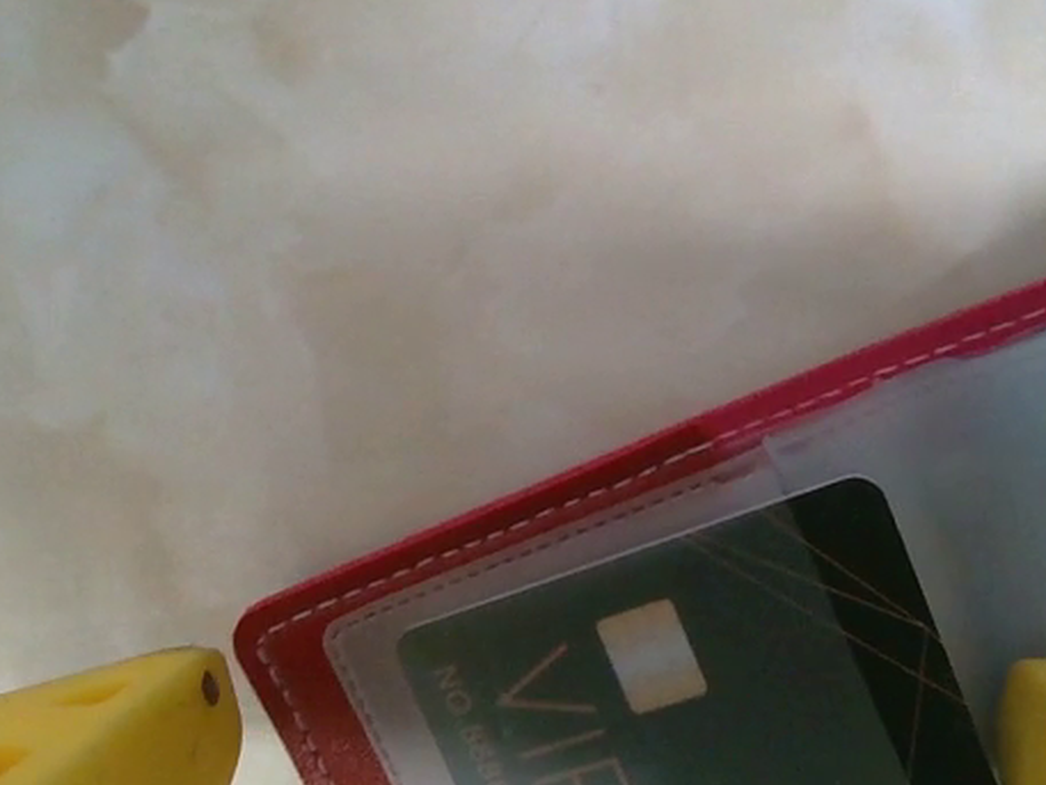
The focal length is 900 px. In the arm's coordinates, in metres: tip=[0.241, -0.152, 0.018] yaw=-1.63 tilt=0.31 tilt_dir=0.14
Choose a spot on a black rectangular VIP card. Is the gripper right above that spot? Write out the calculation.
Black rectangular VIP card: at (710, 719)
Going straight down, the gripper lands at: (616, 693)
Offset right in the picture ≈ 0.010 m
Offset up in the picture ≈ -0.002 m
Picture right, in the arm's axes = (cos(yaw), sin(yaw)) = (cos(-1.63), sin(-1.63)) = (-0.059, -0.998)
Picture up, in the arm's axes = (-sin(yaw), cos(yaw)) = (0.998, -0.059)
Move = offset right * picture right + offset up * picture up = 0.010 * (-0.059, -0.998) + (-0.002) * (0.998, -0.059) = (-0.003, -0.010) m
Goal = tip + move = (0.241, -0.152) + (-0.003, -0.010) = (0.238, -0.162) m
Length of the move = sqrt((-0.003)^2 + (-0.010)^2) = 0.010 m
Lined up (within 0.02 m)? 0.010 < 0.02, so yes
